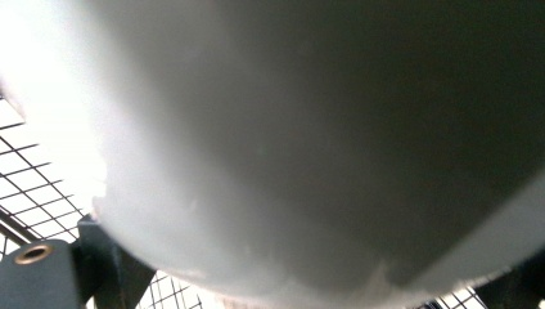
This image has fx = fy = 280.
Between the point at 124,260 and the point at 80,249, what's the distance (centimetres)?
1.0 cm
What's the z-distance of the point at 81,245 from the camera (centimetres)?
6.8 cm
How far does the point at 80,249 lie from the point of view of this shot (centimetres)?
6.8 cm
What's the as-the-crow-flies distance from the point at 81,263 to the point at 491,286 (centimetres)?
10.1 cm
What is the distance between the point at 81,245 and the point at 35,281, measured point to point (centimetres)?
1.2 cm
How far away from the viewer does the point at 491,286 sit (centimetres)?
7.1 cm
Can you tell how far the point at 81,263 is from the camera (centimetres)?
6.5 cm
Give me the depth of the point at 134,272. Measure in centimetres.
7.4 cm
